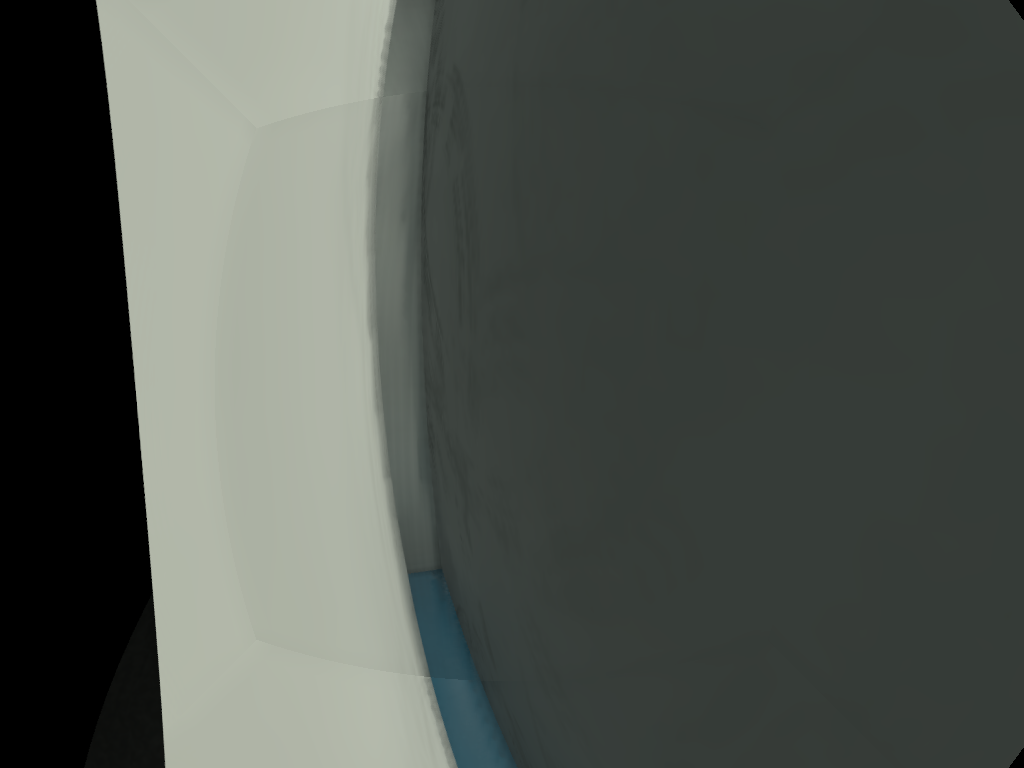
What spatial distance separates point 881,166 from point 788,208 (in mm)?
46

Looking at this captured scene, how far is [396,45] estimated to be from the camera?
977 mm

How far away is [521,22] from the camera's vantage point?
307 millimetres

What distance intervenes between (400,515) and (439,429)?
592mm

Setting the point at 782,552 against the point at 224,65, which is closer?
the point at 224,65

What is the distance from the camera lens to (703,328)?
6.68 inches

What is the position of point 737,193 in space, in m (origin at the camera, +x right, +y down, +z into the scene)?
(0.102, -0.086, 0.135)

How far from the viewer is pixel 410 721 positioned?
88 mm

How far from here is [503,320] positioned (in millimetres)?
457

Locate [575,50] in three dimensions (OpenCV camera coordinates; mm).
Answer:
(53, -279, 227)

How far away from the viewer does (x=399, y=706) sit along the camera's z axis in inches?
3.00

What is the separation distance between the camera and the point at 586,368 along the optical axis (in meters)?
0.283

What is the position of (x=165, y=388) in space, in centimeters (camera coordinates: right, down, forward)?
(-1.8, 0.0, 1.4)

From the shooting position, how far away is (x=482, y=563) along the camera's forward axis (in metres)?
0.707

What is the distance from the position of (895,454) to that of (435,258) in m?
0.979

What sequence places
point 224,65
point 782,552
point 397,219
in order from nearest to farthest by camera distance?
point 224,65
point 782,552
point 397,219

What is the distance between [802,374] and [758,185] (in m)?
0.082

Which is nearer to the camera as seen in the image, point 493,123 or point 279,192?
point 279,192

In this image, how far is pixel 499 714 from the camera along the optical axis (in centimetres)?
77.4

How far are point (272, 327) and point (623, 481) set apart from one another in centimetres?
24.5

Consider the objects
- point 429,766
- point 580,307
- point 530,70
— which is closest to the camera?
point 429,766

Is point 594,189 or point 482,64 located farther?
point 482,64

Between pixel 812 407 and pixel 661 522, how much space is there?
12.2cm
